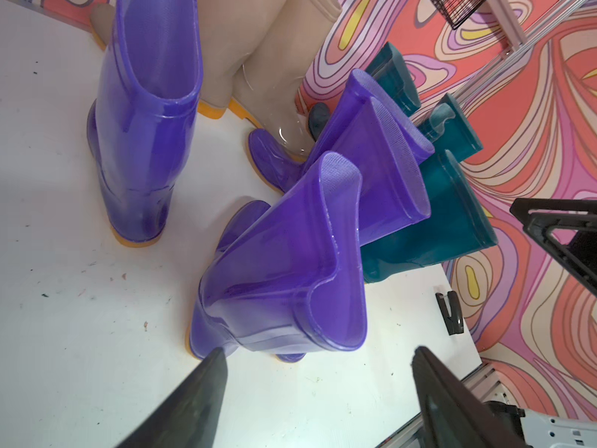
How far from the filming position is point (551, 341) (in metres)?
0.574

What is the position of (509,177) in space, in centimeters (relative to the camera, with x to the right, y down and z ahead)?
(60.3, -12.3, 66.1)

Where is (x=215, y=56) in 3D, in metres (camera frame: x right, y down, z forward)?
(-0.132, -0.255, 0.417)

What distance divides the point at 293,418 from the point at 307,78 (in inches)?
26.99

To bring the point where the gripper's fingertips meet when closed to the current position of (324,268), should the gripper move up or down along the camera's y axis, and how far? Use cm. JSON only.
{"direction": "up", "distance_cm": 2.2}

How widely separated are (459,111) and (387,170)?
19.81 inches

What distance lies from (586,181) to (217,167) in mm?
829

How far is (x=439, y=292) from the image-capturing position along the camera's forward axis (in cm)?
67.8

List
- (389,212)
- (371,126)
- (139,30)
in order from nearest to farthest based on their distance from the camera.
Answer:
(139,30) → (389,212) → (371,126)

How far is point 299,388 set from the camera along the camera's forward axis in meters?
0.381

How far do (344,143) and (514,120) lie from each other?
657mm

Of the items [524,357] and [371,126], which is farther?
[524,357]

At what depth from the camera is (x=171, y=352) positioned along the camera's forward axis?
322 millimetres

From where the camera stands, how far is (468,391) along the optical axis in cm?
6.7

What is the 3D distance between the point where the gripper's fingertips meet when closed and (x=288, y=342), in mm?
70

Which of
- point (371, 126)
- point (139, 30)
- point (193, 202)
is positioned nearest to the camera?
point (139, 30)

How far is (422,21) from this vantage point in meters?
0.579

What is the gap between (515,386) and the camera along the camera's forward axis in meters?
0.628

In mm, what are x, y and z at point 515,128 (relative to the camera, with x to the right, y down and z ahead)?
(617, -253, 652)

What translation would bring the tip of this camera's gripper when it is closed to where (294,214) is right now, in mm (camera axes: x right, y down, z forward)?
(-11, -56, 100)

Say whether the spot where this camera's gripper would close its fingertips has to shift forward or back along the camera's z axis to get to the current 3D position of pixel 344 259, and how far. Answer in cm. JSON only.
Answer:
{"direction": "forward", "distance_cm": 7.6}

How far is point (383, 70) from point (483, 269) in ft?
2.028

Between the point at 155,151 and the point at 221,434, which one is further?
the point at 221,434

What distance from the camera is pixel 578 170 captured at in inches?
21.36

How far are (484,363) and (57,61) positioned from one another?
112.3cm

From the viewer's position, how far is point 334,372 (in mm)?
421

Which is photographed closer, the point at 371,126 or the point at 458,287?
the point at 371,126
